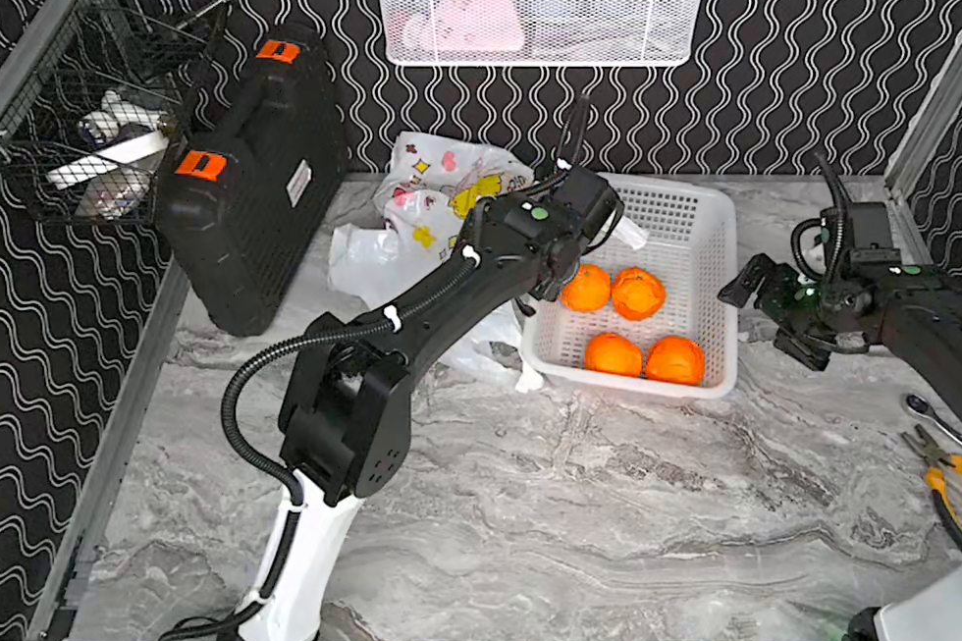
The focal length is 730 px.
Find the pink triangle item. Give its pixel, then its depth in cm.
(478, 13), 88.0 cm
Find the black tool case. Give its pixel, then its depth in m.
(243, 209), 0.898 m
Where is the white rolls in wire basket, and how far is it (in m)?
(125, 140), 0.768 m
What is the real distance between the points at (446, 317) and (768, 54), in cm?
74.6
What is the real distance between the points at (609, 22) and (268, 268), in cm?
56.3
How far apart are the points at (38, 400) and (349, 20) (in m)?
0.628
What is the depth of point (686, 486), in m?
0.904
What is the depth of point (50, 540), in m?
0.881
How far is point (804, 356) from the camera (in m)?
0.839
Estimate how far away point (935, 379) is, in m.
0.576
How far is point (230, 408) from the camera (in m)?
0.510
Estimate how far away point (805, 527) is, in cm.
87.1
